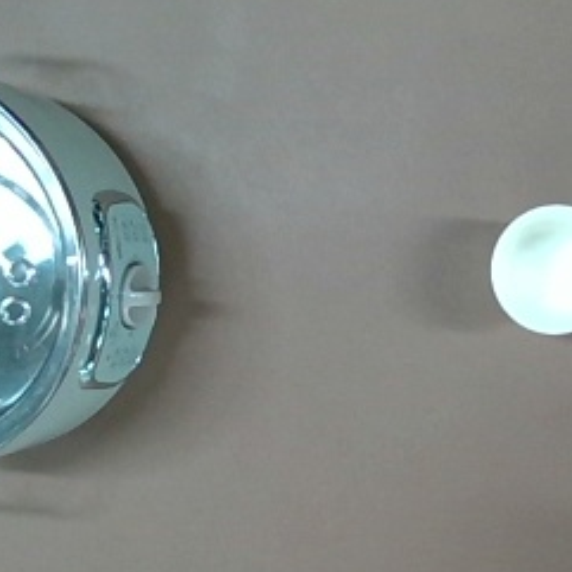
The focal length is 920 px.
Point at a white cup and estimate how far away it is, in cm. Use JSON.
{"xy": [554, 255], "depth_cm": 57.6}
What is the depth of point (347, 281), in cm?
64.3
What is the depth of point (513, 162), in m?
0.63
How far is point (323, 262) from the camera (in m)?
0.64
